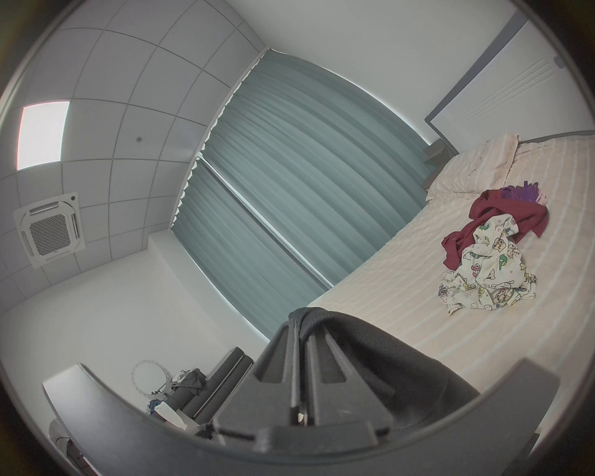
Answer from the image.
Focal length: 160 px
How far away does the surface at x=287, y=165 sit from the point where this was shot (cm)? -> 163.9
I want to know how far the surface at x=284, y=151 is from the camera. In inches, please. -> 63.3
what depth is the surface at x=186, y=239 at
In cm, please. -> 250.2
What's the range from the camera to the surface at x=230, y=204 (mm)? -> 1997
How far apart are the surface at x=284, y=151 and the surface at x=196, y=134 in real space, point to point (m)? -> 1.331
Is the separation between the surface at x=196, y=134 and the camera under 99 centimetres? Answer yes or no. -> No
